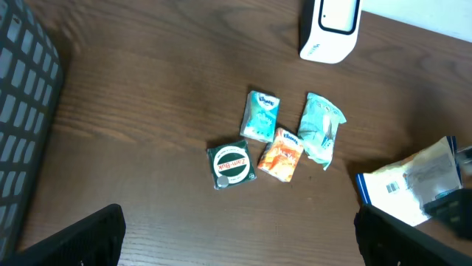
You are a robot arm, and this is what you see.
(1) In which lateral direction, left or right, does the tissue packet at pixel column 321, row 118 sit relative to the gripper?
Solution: For the tissue packet at pixel column 321, row 118, it's right.
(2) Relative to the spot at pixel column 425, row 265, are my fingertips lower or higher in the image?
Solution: In the image, the fingertips appear higher than the spot at pixel column 425, row 265.
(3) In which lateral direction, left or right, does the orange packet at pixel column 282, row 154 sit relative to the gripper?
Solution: For the orange packet at pixel column 282, row 154, it's right.
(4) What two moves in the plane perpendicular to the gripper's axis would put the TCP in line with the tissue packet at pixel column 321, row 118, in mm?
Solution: Go 139mm to the right and 81mm down.
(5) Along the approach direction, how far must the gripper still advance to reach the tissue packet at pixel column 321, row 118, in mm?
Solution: About 299mm, forward only.
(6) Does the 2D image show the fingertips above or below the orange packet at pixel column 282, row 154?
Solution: The fingertips appear below the orange packet at pixel column 282, row 154 in the 2D image.
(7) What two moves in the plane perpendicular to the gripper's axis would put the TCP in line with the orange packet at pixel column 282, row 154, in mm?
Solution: Move the gripper 70mm to the right and 122mm down.
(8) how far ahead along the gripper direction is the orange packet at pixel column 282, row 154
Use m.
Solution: 0.253m.
